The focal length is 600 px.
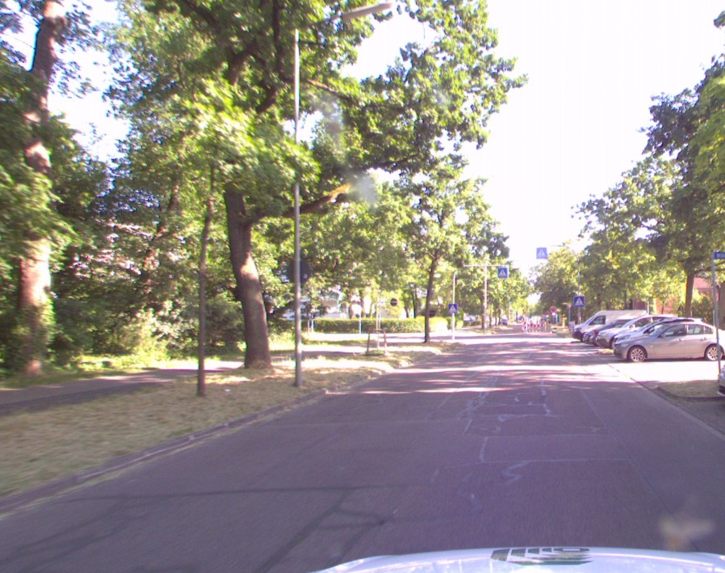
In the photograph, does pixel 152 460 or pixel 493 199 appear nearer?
pixel 152 460

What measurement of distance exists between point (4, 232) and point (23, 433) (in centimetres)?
781

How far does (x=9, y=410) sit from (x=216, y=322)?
53.1 feet

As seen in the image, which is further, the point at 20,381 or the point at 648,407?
the point at 20,381

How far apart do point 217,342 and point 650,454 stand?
24.9 meters

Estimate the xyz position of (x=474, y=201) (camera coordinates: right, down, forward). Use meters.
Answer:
(6.73, -4.88, 34.77)

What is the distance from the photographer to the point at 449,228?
33616mm

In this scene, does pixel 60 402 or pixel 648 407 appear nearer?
pixel 648 407

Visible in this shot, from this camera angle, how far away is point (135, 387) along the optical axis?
1512 centimetres

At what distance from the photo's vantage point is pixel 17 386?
15.8 m

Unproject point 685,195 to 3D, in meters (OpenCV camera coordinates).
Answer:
(13.17, -3.78, 22.35)

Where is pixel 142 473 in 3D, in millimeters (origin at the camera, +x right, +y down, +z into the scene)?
(-2218, 2026, 7389)

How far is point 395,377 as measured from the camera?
1744 cm

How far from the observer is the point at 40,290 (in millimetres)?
18762

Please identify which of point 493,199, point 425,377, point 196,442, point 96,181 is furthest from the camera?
point 493,199

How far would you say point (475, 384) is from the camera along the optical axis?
46.6 feet

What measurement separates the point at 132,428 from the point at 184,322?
57.8 ft

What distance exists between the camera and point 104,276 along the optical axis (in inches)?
1249

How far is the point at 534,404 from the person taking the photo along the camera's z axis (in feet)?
34.0

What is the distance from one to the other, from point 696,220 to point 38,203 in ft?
79.5

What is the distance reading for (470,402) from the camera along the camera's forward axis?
11.1 meters

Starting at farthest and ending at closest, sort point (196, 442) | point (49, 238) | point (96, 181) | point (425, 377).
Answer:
point (96, 181) → point (49, 238) → point (425, 377) → point (196, 442)

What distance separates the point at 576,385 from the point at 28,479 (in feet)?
33.4
